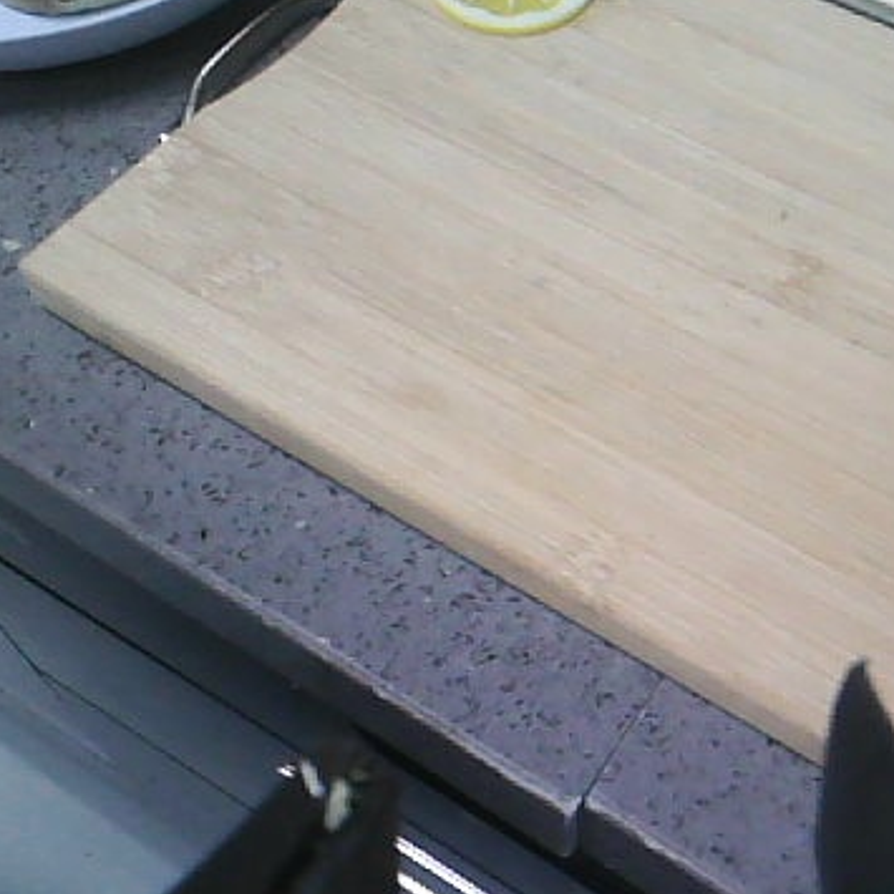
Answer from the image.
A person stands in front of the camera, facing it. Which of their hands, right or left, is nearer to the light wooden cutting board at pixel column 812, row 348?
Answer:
Left.
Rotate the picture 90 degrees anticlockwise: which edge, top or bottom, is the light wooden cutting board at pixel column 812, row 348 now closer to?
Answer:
Top.
